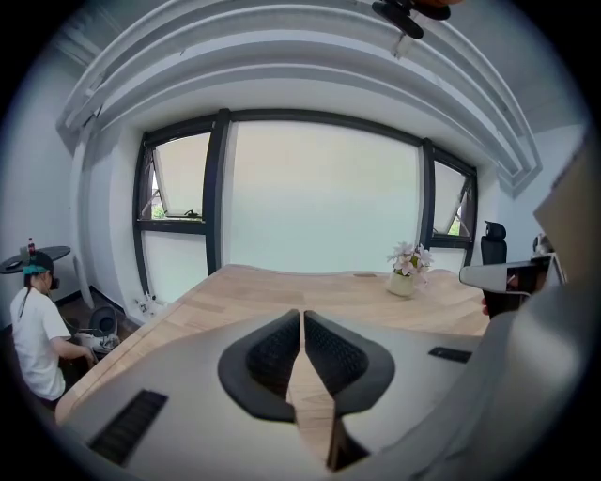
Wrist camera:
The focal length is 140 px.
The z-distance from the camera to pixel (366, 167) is 36.1 inches.
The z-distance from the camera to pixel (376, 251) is 39.7 inches.
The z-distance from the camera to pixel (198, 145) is 33.5 inches.
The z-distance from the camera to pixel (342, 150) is 35.3 inches.
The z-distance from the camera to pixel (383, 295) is 17.5 inches.
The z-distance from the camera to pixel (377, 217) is 38.2 inches.
